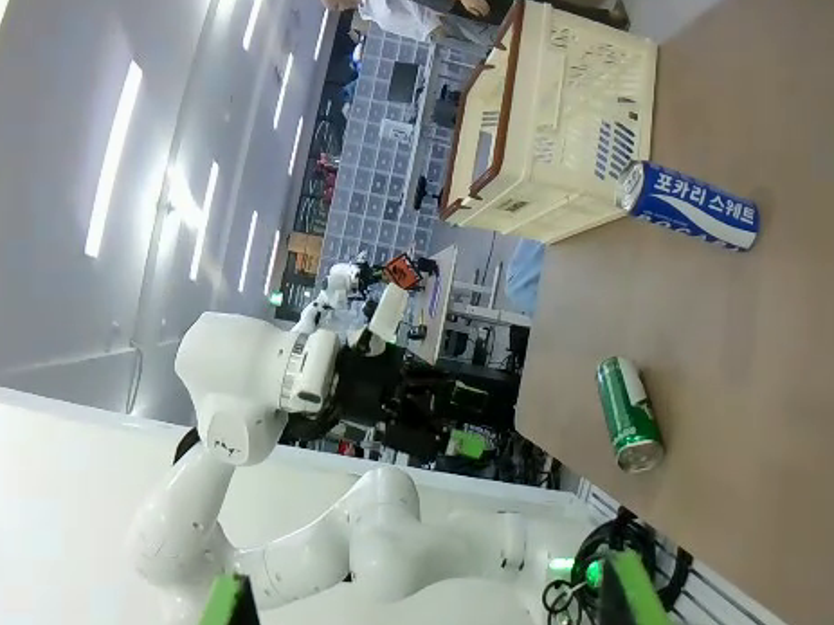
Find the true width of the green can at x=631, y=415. Around 49 mm.
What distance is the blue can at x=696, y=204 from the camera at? Around 487 mm.
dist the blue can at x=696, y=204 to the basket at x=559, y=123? Around 297 mm.
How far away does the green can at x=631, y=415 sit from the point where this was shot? Around 630 mm.
